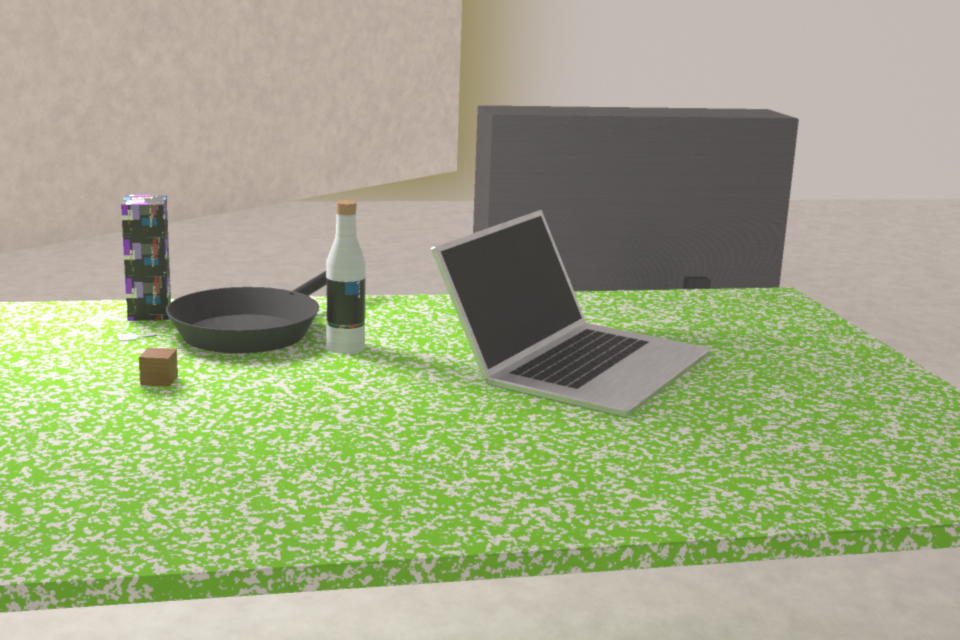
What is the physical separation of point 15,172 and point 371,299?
11.742 ft

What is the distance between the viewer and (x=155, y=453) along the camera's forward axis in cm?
144.6

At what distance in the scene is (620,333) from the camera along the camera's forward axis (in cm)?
193.8

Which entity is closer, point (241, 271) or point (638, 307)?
point (638, 307)

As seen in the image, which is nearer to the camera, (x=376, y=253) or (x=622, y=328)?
(x=622, y=328)

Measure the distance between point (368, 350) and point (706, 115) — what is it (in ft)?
5.75

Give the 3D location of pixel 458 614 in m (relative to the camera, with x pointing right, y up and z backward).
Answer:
(-0.045, -0.619, -2.494)

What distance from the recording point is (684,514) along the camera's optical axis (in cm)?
134.1

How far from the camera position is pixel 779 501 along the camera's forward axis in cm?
138.3

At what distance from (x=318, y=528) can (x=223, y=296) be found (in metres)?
0.80

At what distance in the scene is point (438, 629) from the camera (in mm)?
2436

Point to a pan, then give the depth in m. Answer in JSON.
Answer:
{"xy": [246, 315], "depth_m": 1.982}

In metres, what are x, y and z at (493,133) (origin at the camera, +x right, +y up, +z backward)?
(0.036, 0.494, -3.138)

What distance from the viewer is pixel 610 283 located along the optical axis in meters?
3.33

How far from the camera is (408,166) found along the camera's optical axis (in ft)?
23.44

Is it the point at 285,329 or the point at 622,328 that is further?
the point at 622,328

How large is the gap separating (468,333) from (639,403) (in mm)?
265

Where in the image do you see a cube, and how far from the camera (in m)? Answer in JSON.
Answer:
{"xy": [158, 367], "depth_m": 1.656}

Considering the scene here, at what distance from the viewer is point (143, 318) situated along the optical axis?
194.5 centimetres
